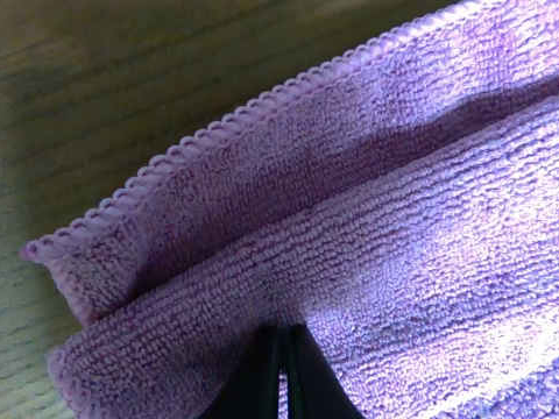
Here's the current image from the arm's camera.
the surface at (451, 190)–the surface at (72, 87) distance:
8.4 centimeters
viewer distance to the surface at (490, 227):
8.8 centimeters
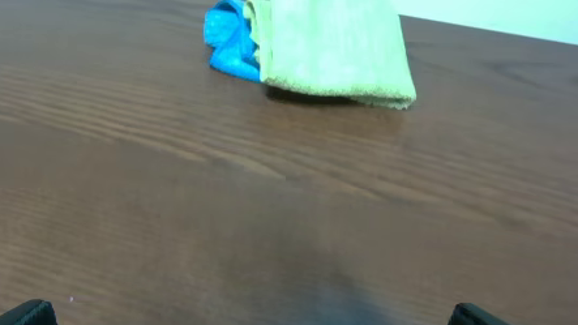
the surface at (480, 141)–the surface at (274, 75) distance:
19.4 centimeters
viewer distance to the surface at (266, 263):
26.9 centimeters
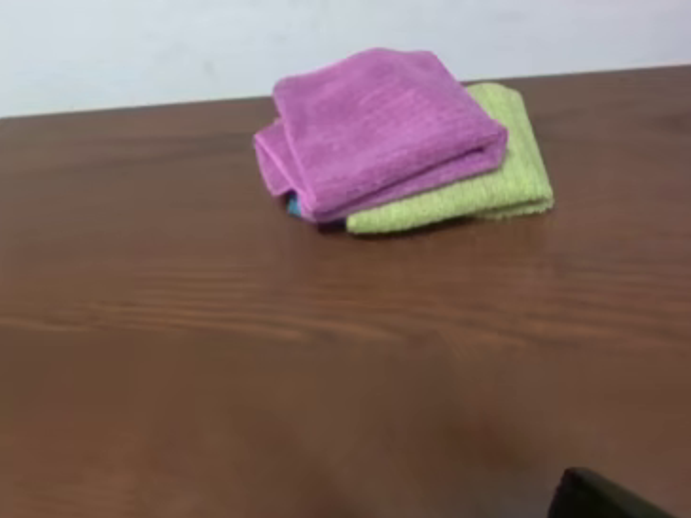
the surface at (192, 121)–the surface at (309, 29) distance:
15.9 centimeters
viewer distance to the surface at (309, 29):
66.2 centimeters
